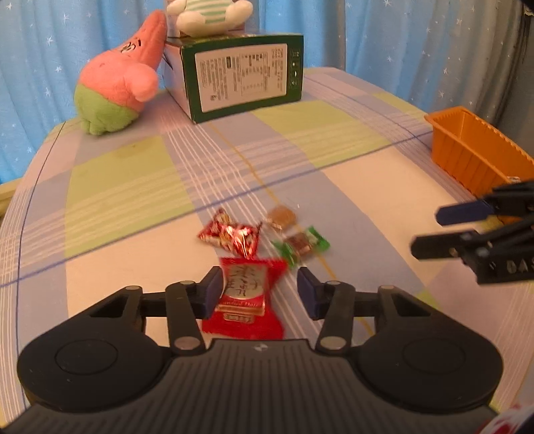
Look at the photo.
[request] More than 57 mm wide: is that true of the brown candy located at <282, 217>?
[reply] No.
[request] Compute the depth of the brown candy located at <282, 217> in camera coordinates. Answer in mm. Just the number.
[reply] 222
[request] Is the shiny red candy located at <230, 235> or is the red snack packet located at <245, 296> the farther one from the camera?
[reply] shiny red candy
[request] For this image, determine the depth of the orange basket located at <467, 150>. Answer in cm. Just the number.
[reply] 23
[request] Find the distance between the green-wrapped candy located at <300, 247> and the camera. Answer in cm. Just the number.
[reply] 19
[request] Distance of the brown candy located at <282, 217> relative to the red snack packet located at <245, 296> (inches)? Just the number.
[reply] 4
